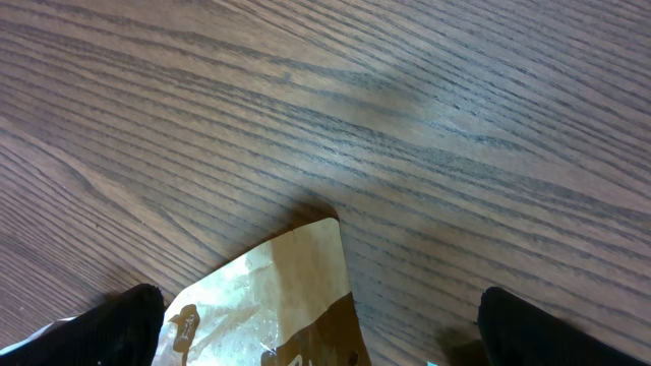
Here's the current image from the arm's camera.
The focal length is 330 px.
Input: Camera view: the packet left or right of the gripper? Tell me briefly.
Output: From what I can see, left.
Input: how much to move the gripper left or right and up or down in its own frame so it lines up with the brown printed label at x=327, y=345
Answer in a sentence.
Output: It's 2 mm right and 64 mm down in the gripper's frame.
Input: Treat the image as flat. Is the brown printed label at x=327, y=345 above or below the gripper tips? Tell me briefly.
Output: In the image, the brown printed label at x=327, y=345 is below the gripper tips.
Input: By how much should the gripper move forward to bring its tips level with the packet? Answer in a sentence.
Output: The packet is 34 mm ahead.
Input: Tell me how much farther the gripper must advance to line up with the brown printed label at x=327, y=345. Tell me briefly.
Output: Approximately 37 mm.
